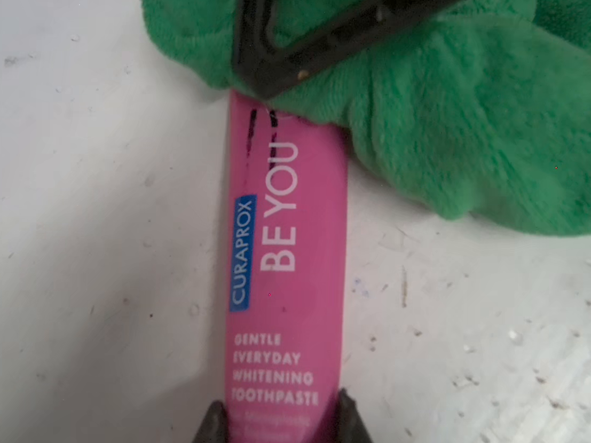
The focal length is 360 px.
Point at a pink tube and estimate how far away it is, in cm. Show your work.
Pixel: (288, 156)
Edge pixels: (227, 315), (342, 317)
Size in the image = √((342 - 227)² + (317 - 315)²) = 115 px
Physical size ≈ 3.0 cm
Depth = focal length × physical size / size in the image = 360 × 3.0 / 115 = 9.4 cm
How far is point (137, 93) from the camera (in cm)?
14.3
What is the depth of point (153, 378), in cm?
11.4
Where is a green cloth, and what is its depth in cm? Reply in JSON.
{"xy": [572, 103], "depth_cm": 8.1}
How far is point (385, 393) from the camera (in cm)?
10.1
